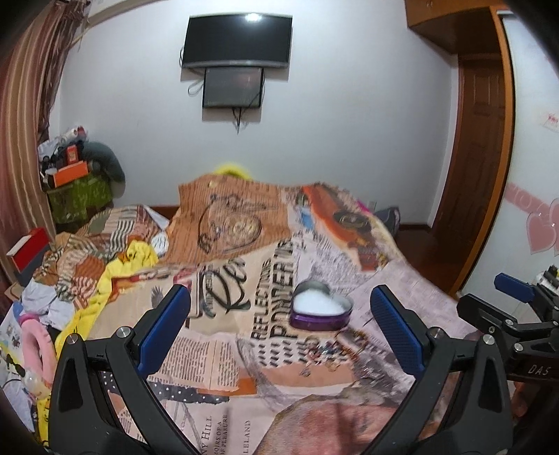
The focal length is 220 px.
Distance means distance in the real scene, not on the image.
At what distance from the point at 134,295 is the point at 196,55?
146.2cm

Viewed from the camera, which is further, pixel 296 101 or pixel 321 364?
pixel 296 101

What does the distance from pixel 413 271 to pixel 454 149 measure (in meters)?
1.960

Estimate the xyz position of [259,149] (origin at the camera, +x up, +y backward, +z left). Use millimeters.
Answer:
(543, -1463, 148)

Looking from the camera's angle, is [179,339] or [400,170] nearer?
[179,339]

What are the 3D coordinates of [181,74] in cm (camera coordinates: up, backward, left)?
(105.1, -110.9, 69.1)

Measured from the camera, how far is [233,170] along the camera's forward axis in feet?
4.944

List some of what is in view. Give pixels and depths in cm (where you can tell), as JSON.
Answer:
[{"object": "TV", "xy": [238, 39]}, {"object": "cluttered green stand", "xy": [77, 196]}, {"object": "wooden door", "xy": [479, 158]}, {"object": "red box", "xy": [28, 250]}, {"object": "newspaper-print bedspread", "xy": [245, 245], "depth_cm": 64.9}, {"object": "purple heart-shaped box", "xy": [320, 310], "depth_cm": 30.7}]

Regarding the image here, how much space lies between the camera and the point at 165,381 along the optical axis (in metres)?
0.184

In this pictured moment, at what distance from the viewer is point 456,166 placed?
1.519 meters

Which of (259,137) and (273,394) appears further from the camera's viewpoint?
(259,137)

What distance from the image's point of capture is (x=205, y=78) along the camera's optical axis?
1107 millimetres

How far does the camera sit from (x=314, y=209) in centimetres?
87.2

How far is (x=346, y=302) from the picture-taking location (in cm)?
31.8

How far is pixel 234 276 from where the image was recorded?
41.7cm

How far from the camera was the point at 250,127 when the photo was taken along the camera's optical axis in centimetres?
138.1

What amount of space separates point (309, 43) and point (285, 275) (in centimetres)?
158.5

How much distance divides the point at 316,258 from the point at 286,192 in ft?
1.774
